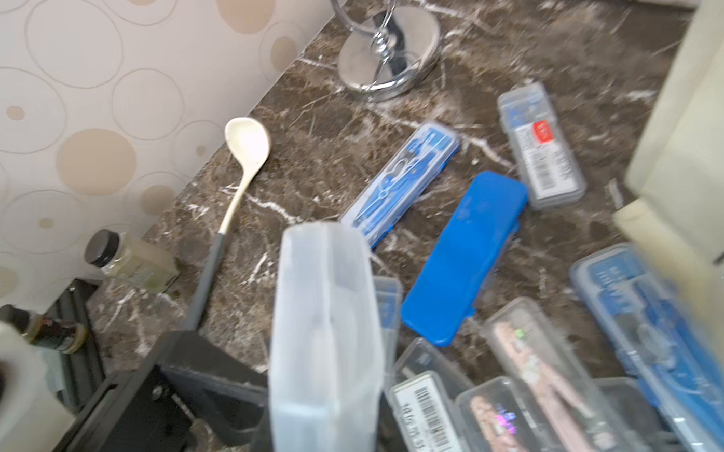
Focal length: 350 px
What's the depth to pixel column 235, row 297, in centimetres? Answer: About 41.6 centimetres from the camera.
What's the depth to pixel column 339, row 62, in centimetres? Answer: About 49.0 centimetres from the camera.
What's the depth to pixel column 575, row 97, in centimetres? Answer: About 36.9 centimetres from the camera.
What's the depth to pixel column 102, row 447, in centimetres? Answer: About 12.7 centimetres from the camera.
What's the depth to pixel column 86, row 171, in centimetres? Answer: About 47.6 centimetres from the camera.
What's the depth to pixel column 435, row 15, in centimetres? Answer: About 48.6 centimetres from the camera.
